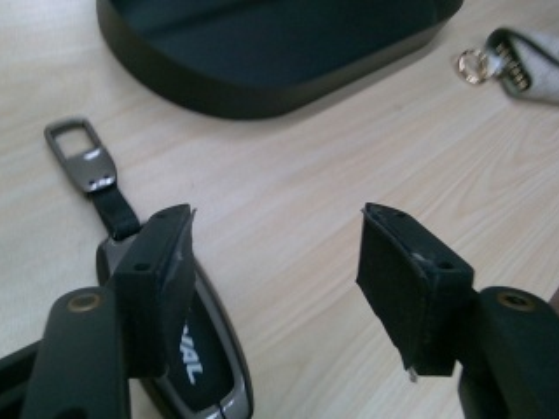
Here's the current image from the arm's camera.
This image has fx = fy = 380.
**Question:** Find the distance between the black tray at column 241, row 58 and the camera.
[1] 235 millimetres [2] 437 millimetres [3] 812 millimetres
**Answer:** [1] 235 millimetres

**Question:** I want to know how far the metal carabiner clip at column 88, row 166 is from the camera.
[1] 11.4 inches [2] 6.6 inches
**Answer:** [2] 6.6 inches

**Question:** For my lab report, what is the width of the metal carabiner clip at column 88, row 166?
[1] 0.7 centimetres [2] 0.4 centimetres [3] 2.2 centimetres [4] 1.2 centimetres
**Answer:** [3] 2.2 centimetres

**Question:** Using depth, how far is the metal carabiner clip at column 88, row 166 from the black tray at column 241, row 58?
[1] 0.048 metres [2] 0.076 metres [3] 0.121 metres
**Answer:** [3] 0.121 metres

